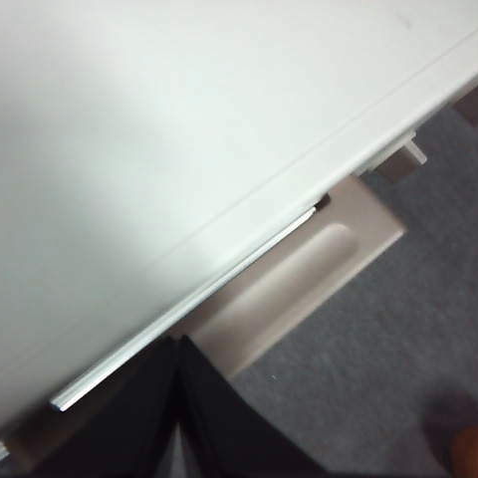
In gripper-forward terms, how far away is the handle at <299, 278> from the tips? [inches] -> approximately 0.7 inches
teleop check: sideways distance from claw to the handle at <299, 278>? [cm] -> right: 3.6 centimeters
